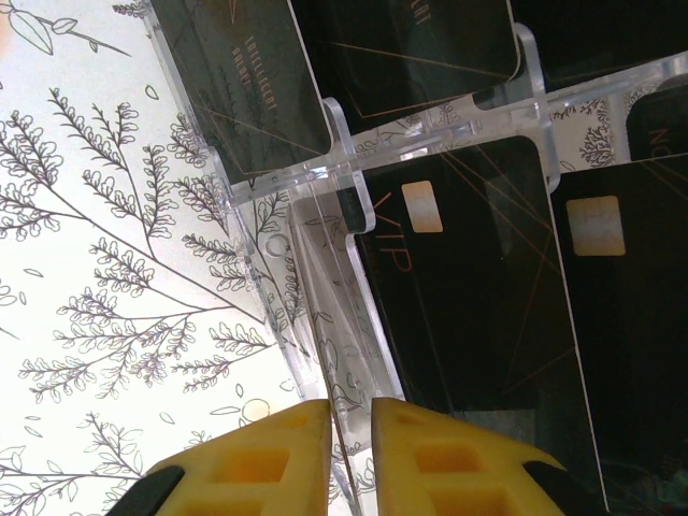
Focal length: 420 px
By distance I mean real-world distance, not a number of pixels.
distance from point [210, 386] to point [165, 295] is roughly 33 millimetres
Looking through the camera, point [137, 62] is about 113 millimetres away.
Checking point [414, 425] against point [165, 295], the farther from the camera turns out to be point [165, 295].
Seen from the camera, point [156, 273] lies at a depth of 124 millimetres.
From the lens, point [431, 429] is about 74 millimetres away.
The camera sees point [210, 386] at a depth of 134 millimetres.
